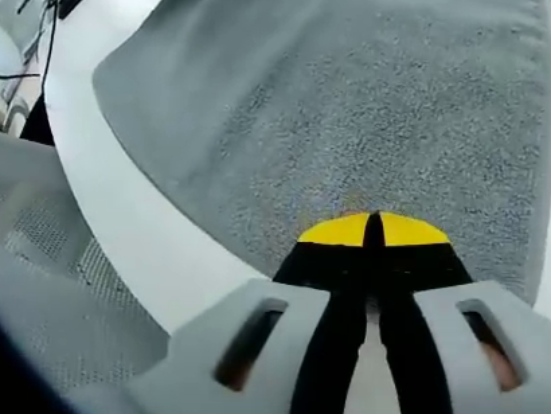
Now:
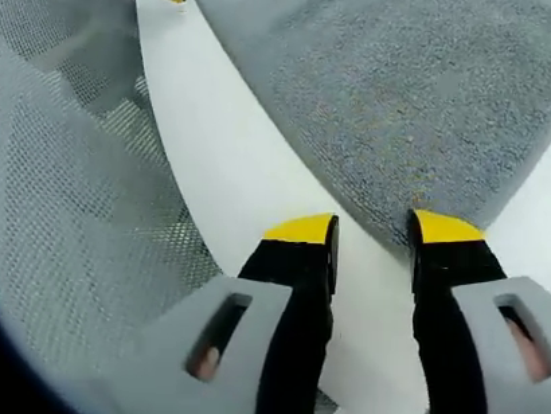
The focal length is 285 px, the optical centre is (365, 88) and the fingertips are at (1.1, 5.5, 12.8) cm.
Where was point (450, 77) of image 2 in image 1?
[428, 153]
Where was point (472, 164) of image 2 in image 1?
[488, 228]
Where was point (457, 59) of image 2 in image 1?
[427, 130]
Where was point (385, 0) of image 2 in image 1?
[320, 86]
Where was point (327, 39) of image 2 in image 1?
[274, 158]
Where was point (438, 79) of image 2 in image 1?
[416, 162]
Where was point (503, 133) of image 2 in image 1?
[505, 186]
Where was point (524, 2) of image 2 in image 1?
[468, 29]
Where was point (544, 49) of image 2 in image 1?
[509, 75]
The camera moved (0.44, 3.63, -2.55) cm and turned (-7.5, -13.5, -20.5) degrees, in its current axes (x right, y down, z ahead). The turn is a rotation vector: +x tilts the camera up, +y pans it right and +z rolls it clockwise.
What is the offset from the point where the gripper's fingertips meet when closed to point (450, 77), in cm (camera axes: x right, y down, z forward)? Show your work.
Same point in image 1: (428, 153)
Lens distortion: small
Corrected for the turn = (428, 153) rotated by (7.5, 13.5, 20.5) degrees = (477, 149)
Shift in y = 149 - 77 = 72 px
Pixels from centre = 149 - 88 = 61 px
Depth = (focal length * move down - pixels from centre * move ahead) / shift = (285 * 3.63 - 61 * (-2.55)) / 72 = (1034.55 - (-155.55)) / 72 = 1190.1 / 72 = 16.5 cm
Right of the camera ~ 5.1 cm
Down from the camera ~ -0.7 cm
Offset = (right, down, depth) - fingertips = (5.1, -0.7, 16.5) - (1.1, 5.5, 12.8) = (4.0, -6.2, 3.7) cm
Between the fingers? no
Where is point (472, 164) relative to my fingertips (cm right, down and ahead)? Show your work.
Same point in image 1: (488, 228)
Lens distortion: too large to triangulate
Estimated depth ~ 13.3 cm
Right of the camera ~ 5.4 cm
Down from the camera ~ 3.9 cm
Offset = (right, down, depth) - fingertips = (5.4, 3.9, 13.3) - (1.1, 5.5, 12.8) = (4.3, -1.6, 0.5) cm
Between the fingers? maybe
